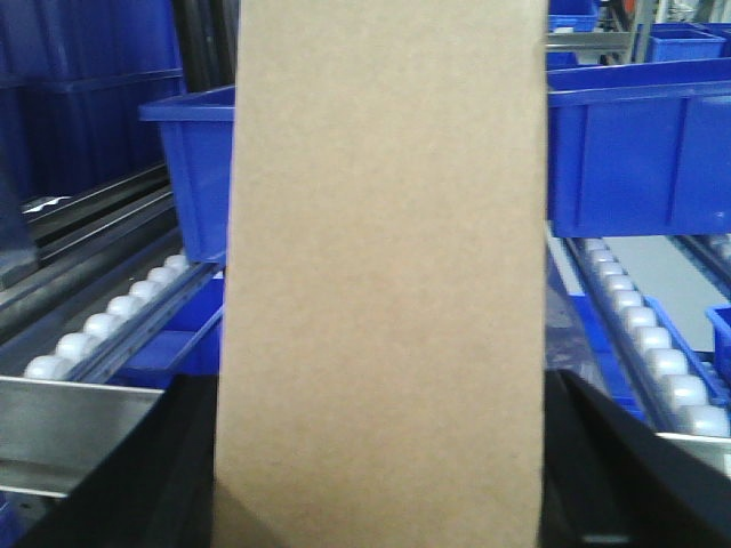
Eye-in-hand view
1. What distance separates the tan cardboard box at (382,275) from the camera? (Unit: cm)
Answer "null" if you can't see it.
8.6 centimetres
